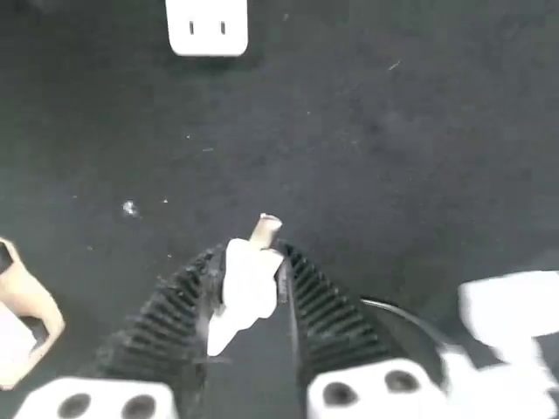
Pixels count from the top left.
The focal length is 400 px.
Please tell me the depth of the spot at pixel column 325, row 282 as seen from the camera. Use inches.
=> 4.2 in
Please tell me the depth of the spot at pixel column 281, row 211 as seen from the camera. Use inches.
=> 8.0 in
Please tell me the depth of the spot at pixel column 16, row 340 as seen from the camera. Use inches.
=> 8.8 in
